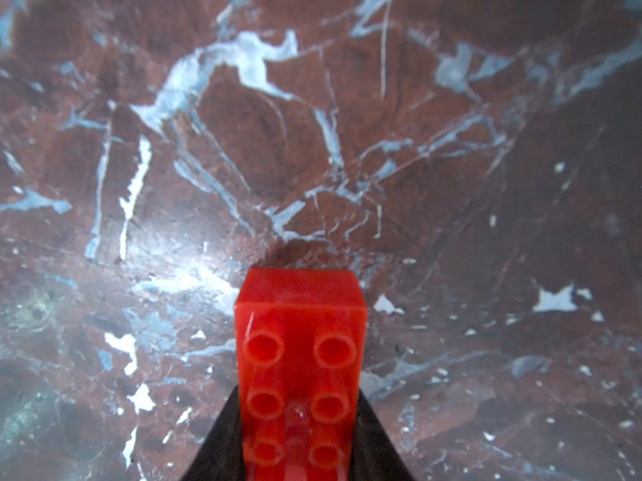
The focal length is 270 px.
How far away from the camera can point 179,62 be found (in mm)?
62

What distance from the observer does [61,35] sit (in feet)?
0.189

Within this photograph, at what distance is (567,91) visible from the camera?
7.0 centimetres

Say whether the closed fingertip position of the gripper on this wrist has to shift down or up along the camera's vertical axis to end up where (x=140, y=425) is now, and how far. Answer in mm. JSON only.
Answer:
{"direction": "down", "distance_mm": 17}

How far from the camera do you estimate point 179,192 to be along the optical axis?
0.071m

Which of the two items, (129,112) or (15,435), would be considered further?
(15,435)

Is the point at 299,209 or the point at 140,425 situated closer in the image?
the point at 299,209

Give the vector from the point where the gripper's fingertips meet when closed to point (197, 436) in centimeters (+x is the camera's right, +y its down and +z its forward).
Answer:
(-3.8, 2.2, 0.9)

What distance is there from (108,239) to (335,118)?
7.2 centimetres

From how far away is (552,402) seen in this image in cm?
10.2

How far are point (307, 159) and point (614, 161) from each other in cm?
7.6

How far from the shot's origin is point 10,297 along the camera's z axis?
0.257 feet

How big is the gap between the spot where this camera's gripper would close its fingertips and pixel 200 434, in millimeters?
42

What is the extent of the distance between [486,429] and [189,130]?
13.6 centimetres

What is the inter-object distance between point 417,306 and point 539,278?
0.035 metres

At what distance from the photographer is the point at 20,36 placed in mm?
57

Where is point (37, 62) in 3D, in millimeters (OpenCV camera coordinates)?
(-69, -41, 59)

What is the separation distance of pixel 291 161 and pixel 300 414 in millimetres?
63

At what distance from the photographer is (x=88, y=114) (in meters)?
0.063

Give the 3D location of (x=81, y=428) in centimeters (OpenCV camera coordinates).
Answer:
(-9.6, 7.1, 9.9)

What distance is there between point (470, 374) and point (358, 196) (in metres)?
0.070

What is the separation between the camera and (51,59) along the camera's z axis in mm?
59

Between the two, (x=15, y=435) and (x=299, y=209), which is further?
(x=15, y=435)

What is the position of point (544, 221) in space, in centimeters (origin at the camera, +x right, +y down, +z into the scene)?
(5.9, -0.5, 8.0)

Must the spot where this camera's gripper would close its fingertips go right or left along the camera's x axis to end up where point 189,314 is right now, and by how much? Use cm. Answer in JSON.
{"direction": "left", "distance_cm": 3.1}
